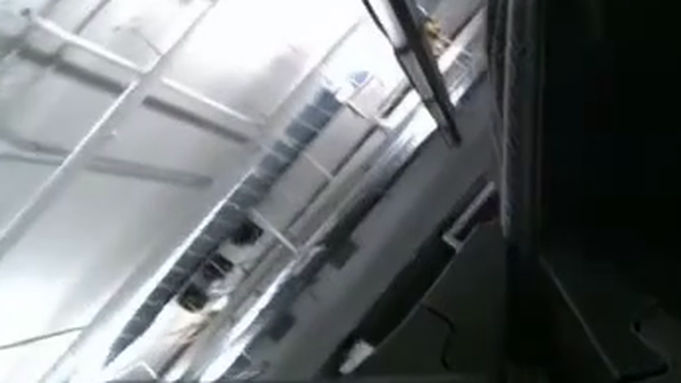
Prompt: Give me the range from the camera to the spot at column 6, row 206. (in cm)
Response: Approximately 311.9 cm.

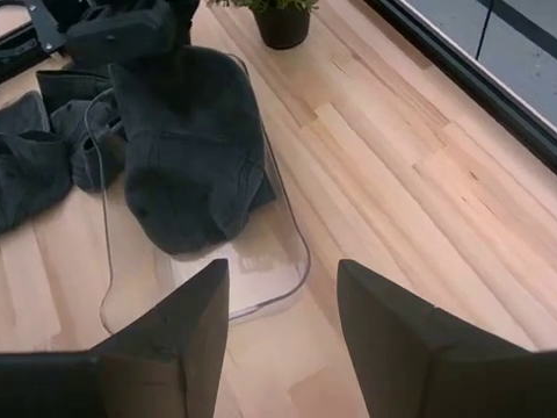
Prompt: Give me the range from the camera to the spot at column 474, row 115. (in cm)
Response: Approximately 44.3 cm.

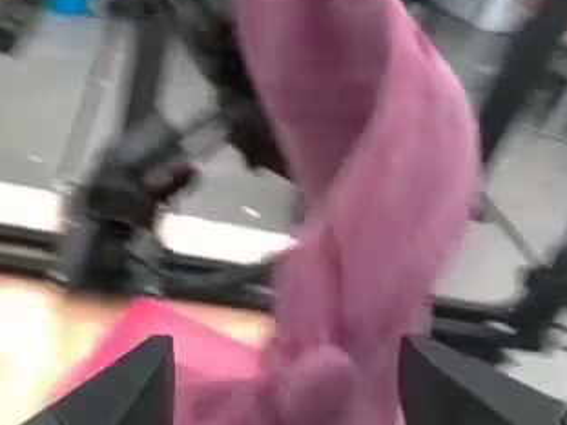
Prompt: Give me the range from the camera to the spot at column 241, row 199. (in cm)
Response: Approximately 276.5 cm.

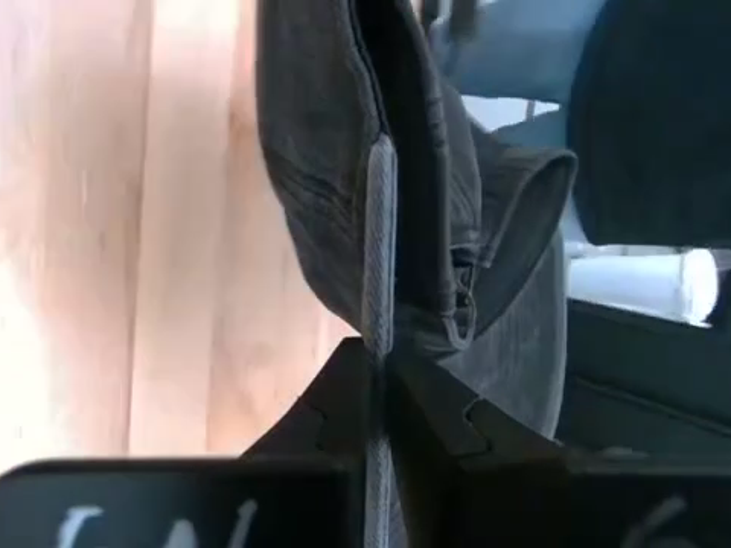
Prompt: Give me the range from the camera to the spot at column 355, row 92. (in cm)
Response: Approximately 11.2 cm.

